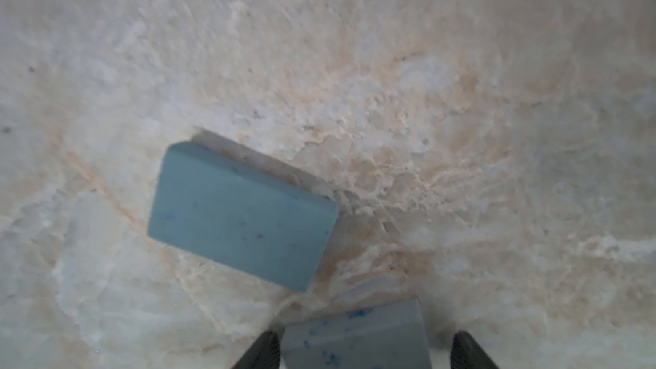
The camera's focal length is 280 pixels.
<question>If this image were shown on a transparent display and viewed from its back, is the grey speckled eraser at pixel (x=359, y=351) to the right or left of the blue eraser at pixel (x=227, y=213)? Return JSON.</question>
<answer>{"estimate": "left"}</answer>
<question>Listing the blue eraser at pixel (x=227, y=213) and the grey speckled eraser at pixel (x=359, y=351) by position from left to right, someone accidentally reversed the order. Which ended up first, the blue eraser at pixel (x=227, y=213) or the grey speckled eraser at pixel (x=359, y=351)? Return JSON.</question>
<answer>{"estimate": "the grey speckled eraser"}</answer>
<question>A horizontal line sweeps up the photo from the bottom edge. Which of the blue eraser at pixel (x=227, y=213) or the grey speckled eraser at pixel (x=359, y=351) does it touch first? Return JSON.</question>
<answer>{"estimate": "the grey speckled eraser"}</answer>
